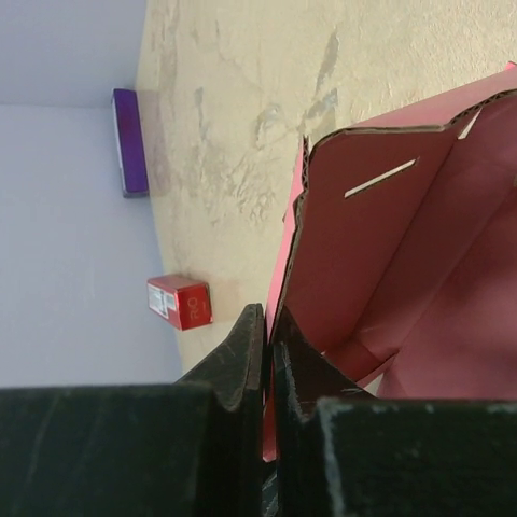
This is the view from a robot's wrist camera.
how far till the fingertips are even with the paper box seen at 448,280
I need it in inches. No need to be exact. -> 1 inch
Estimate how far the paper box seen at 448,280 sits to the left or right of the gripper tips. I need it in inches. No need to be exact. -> right by 3 inches
